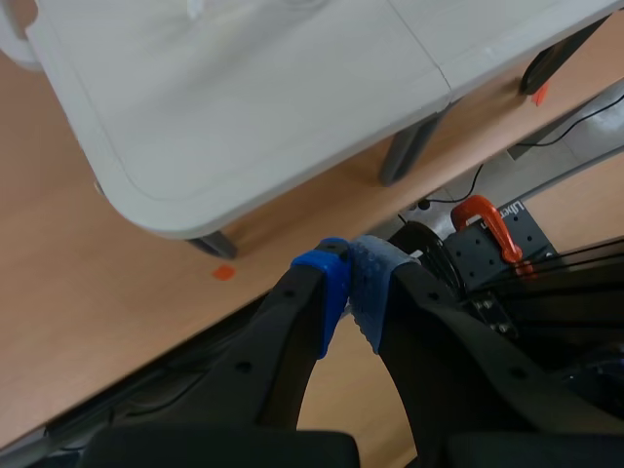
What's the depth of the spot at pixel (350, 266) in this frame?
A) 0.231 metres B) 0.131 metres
B
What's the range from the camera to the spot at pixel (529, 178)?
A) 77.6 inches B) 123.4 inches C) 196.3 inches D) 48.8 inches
D
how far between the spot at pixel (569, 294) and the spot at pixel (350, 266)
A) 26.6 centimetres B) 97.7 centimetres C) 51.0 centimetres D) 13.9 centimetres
A
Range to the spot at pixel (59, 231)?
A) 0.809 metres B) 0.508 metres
B
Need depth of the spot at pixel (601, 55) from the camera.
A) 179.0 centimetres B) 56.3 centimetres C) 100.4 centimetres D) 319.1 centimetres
B
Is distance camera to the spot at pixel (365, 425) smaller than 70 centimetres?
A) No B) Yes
B
